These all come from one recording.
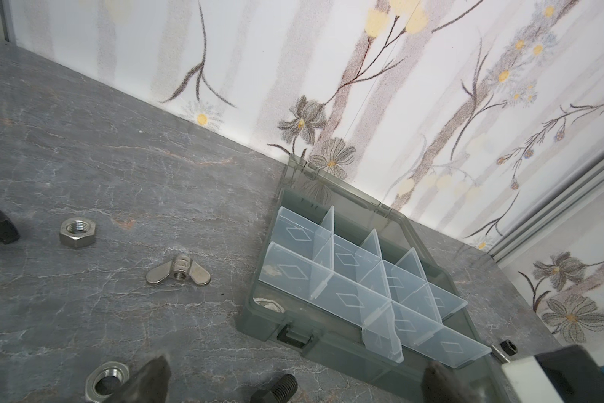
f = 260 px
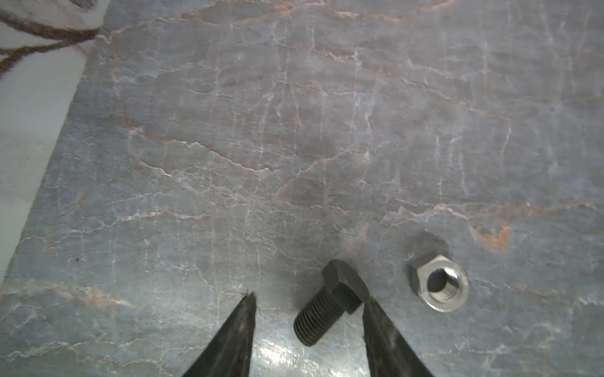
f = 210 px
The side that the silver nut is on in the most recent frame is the right.
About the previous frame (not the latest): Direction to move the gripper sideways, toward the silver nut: left.
